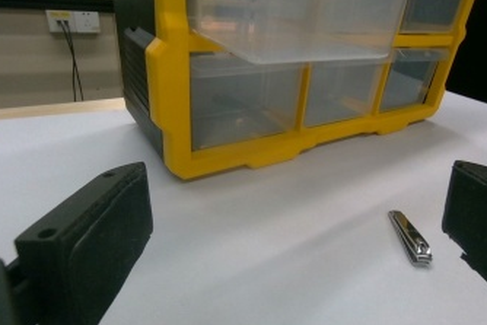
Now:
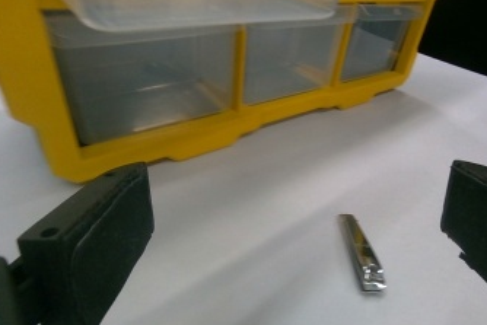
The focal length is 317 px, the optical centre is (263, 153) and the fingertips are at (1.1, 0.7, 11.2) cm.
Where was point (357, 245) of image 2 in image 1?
[407, 231]
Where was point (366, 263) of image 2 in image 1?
[416, 241]
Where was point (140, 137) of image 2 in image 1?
[228, 147]
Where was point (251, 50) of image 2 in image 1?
[312, 83]
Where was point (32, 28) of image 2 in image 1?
[183, 64]
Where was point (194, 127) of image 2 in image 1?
[266, 142]
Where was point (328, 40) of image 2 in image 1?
[369, 77]
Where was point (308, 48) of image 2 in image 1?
[351, 84]
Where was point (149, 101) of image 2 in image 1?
[229, 122]
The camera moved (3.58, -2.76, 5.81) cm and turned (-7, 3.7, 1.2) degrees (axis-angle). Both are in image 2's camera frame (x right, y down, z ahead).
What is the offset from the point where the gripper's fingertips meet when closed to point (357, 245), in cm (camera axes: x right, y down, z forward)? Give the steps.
Match in image 1: (407, 231)
Lens distortion: small
With the camera's turn undone = (407, 231) rotated by (7, -3.7, -1.2) degrees = (381, 187)
Shift in y = 187 - 245 = -58 px
Pixels from centre = 187 - 153 = 34 px
Depth = (focal length * move down - pixels from centre * move ahead) / shift = (317 * (-2.76) - 34 * 5.81) / (-58) = (-874.92 - 197.54) / (-58) = -1072.46 / (-58) = 18.5 cm
Right of the camera = (x - centre x) * depth / focal length = (357 - 263) * 18.5 / 317 = 5.5 cm
Down from the camera = (y - centre y) * depth / focal length = (245 - 153) * 18.5 / 317 = 5.4 cm
Offset = (right, down, depth) - fingertips = (5.5, 5.4, 18.5) - (1.1, 0.7, 11.2) = (4.4, 4.7, 7.3) cm
If I closed now, would that point be between the fingertips? no
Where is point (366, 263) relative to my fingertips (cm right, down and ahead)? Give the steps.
Match in image 1: (416, 241)
Lens distortion: small
With the camera's turn undone = (416, 241) rotated by (7, -3.7, -1.2) degrees = (389, 196)
Shift in y = 196 - 263 = -67 px
Pixels from centre = 196 - 153 = 43 px
Depth = (focal length * move down - pixels from centre * move ahead) / shift = (317 * (-2.76) - 43 * 5.81) / (-67) = (-874.92 - 249.83) / (-67) = -1124.75 / (-67) = 16.8 cm
Right of the camera = (x - centre x) * depth / focal length = (366 - 263) * 16.8 / 317 = 5.5 cm
Down from the camera = (y - centre y) * depth / focal length = (263 - 153) * 16.8 / 317 = 5.8 cm
Offset = (right, down, depth) - fingertips = (5.5, 5.8, 16.8) - (1.1, 0.7, 11.2) = (4.4, 5.1, 5.6) cm
If I closed now, would that point be between the fingertips? no
